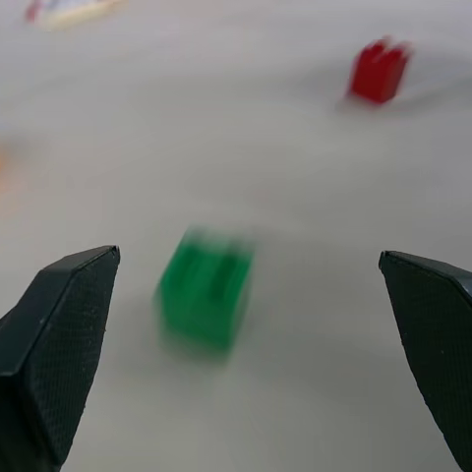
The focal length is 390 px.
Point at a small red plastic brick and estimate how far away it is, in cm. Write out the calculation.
Location: (379, 64)
Edges: (355, 61), (401, 78)
Size in pixels = sqrt((401 - 355)^2 + (78 - 61)^2) = 49 px
Actual size: about 4.0 cm
Distance from the camera = focal length * actual size / size in pixels = 390 * 4.0 / 49 = 31.8 cm
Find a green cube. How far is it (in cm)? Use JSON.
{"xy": [205, 284], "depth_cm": 14.6}
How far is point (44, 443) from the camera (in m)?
0.064
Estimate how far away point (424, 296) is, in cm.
8.3
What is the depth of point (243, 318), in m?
0.163
